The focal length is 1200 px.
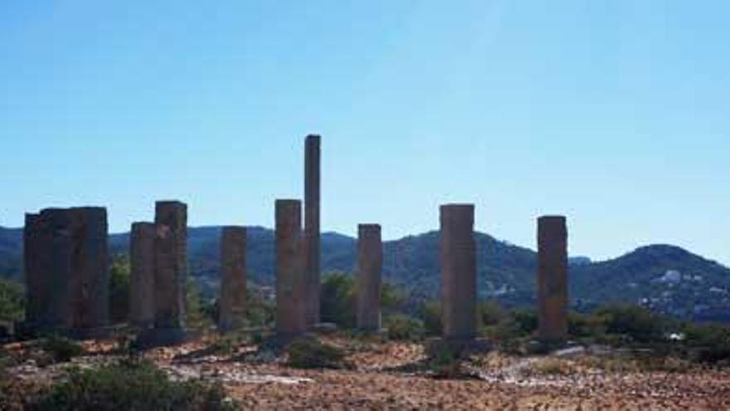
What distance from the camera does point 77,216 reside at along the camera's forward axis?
101 feet

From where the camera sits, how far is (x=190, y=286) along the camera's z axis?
46.2 meters

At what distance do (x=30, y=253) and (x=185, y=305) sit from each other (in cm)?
436

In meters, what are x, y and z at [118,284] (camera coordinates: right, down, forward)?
(-8.26, 2.64, 40.12)

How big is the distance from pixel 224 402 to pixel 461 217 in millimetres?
13061

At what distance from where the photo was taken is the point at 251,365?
23.9 m

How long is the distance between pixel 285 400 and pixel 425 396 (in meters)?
2.43

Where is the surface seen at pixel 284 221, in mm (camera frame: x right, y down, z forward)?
(-2056, 401, 30484)

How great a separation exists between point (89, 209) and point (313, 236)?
7.44m

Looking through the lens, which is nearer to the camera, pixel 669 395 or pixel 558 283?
pixel 669 395

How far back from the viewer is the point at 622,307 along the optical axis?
37500 mm

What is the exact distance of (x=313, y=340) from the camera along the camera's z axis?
2858cm

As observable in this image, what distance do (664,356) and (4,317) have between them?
70.6ft

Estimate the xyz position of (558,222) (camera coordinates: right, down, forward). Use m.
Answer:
(4.58, 0.41, 28.39)

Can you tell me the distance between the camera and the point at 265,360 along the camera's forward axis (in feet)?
83.3

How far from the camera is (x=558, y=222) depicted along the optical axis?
93.1ft

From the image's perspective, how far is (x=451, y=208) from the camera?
27938 millimetres

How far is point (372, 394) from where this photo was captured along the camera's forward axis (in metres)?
18.4

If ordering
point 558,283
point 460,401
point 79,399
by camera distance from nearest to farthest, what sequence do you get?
1. point 79,399
2. point 460,401
3. point 558,283

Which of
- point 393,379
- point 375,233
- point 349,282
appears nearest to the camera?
point 393,379

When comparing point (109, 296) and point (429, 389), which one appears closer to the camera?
point (429, 389)

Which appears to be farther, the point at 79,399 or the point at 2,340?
the point at 2,340

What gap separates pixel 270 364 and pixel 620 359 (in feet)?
25.3
